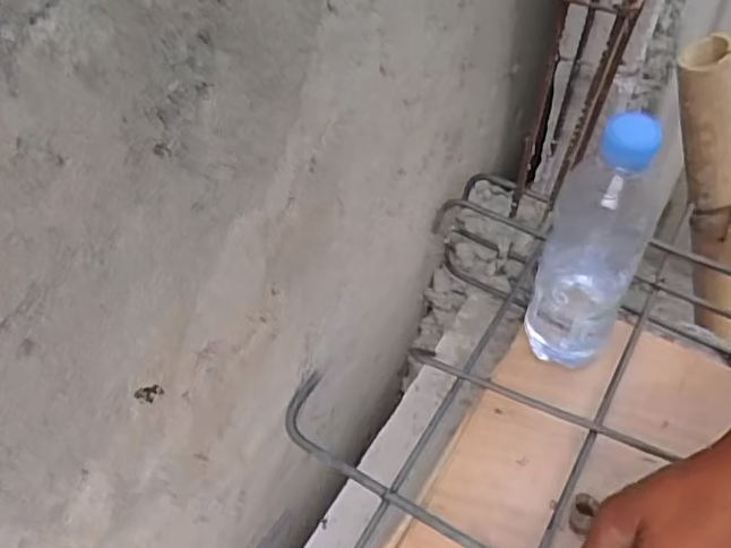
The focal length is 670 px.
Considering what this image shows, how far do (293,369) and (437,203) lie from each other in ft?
0.793

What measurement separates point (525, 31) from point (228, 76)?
0.469 m

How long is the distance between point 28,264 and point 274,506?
0.418m

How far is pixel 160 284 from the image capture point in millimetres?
331

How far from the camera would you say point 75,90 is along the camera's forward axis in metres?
0.243

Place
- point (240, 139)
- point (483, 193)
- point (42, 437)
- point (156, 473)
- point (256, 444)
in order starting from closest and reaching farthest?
point (42, 437), point (240, 139), point (156, 473), point (256, 444), point (483, 193)

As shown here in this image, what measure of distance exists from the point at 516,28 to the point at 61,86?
54.3cm

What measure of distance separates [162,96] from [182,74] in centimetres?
1.5

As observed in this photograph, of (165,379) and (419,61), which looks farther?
(419,61)

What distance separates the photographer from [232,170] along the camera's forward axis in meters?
0.349

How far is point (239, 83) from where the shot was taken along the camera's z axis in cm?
32.7

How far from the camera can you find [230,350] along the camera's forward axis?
41.5 cm

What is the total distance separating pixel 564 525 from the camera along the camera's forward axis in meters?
0.483

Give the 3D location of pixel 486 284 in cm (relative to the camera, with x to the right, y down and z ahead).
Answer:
(12.8, 1.1, 71.4)

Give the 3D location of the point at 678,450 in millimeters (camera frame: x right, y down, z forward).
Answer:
(243, 137, 523)

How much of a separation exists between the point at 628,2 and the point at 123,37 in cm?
34.9

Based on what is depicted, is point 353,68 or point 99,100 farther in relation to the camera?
point 353,68

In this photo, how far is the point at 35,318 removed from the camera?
0.269 m

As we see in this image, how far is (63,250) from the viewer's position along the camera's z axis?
267 mm

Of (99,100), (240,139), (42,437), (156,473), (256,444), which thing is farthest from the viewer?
(256,444)

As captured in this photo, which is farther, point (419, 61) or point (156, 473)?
point (419, 61)

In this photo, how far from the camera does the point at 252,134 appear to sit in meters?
0.350

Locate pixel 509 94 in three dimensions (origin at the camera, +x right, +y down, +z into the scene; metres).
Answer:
(0.162, -0.202, 0.756)
